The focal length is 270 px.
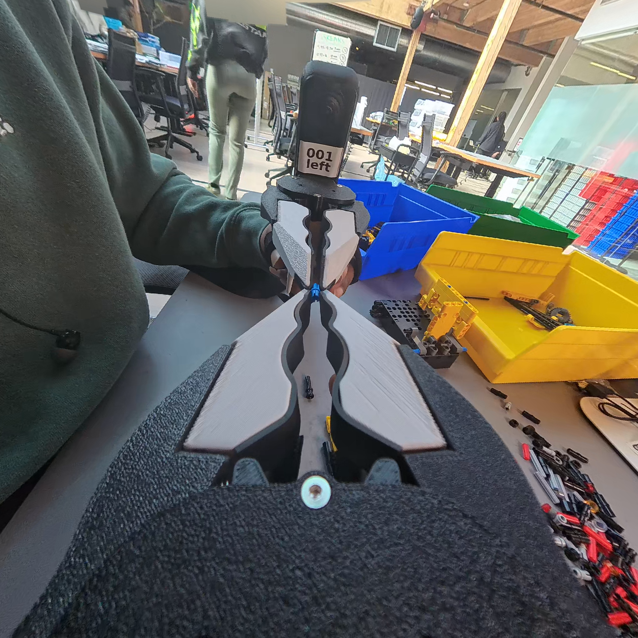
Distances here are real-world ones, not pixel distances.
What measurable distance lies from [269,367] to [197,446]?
0.030 meters

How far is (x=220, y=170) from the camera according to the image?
2.453 meters

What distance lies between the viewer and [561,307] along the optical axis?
0.478m

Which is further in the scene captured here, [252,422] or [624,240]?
[624,240]

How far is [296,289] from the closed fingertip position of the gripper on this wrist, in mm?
112

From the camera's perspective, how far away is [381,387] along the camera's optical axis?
0.079 meters

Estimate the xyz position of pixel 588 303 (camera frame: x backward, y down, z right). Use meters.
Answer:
(-0.440, -0.026, 0.443)

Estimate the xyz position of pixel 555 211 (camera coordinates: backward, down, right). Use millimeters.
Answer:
(-4312, -1726, 3803)

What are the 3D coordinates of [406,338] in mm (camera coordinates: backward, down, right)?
(-308, 22, 100)

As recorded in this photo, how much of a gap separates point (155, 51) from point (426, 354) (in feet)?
16.753

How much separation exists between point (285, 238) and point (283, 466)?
0.165 metres

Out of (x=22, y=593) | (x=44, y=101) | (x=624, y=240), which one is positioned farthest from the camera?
(x=624, y=240)

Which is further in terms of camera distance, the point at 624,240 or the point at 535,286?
the point at 624,240

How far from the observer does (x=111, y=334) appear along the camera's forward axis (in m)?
0.208

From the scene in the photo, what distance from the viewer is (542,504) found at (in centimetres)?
21.8

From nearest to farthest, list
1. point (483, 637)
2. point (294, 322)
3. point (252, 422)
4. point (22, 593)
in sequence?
point (483, 637) → point (252, 422) → point (294, 322) → point (22, 593)

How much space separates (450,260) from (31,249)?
467mm

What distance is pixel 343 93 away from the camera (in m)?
0.201

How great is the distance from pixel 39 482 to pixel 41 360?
7.5 centimetres

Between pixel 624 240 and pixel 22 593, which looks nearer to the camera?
pixel 22 593

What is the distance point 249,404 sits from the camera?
0.073 meters

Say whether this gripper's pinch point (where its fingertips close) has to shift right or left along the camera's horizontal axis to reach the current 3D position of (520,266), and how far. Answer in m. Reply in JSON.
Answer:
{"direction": "right", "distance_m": 0.346}

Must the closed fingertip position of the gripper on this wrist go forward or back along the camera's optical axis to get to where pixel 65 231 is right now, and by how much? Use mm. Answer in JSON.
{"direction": "forward", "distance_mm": 26}

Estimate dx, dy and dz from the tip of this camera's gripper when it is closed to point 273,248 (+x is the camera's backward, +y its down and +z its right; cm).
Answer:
(-15.5, -6.6, -5.2)

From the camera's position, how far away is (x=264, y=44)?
190.7 centimetres

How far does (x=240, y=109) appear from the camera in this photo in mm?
2122

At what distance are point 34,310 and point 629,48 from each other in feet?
21.648
